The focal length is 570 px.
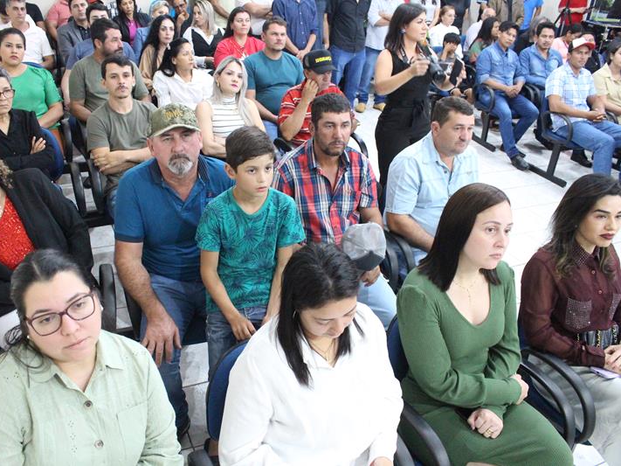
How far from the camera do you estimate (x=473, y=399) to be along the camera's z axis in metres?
1.77

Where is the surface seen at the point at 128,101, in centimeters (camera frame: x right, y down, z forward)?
(-105, -76, 325)

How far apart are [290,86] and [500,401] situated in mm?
3027

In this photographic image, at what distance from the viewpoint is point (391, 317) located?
2428 mm

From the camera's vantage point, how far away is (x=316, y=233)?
2.60 metres

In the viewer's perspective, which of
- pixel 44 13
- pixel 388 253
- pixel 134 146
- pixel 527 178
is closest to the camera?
pixel 388 253

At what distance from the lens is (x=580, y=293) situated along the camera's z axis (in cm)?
208

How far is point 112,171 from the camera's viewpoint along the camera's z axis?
3.14 m

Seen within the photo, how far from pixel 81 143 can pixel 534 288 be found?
302 centimetres

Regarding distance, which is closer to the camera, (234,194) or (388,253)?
(234,194)

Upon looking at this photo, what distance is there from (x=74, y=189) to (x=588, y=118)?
4235mm

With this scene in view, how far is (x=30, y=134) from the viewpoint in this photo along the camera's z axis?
310 centimetres

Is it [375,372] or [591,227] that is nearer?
[375,372]

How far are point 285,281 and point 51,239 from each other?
126 cm

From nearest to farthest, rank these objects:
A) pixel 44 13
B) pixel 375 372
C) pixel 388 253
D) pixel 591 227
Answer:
1. pixel 375 372
2. pixel 591 227
3. pixel 388 253
4. pixel 44 13

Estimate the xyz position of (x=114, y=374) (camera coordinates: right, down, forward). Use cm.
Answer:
(-48, 35, 138)

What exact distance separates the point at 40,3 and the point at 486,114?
5.01 meters

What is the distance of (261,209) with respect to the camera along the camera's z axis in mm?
2132

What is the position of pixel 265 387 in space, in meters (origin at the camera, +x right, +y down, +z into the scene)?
(-0.12, 0.39, 1.43)

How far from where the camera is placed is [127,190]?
220 centimetres

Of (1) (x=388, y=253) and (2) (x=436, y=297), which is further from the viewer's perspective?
(1) (x=388, y=253)

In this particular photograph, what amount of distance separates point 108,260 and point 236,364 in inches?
87.9

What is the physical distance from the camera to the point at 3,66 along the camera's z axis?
386 centimetres
